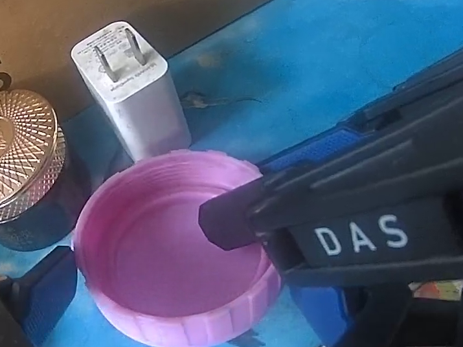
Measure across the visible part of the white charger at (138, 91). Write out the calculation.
True size ≈ 2.8 cm
Opposite edges: (103, 112), (170, 73)
Apparent size = √((170 - 103)² + (112 - 73)²) = 78 px
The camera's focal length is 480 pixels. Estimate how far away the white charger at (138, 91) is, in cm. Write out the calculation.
Depth = focal length × true size / apparent size = 480 × 2.8 / 78 = 17.2 cm
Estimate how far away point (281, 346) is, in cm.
15.2
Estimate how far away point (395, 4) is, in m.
0.24
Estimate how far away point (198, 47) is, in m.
0.24
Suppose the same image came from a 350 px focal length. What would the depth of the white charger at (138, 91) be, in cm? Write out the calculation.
Depth = focal length × true size / apparent size = 350 × 2.8 / 78 = 12.6 cm
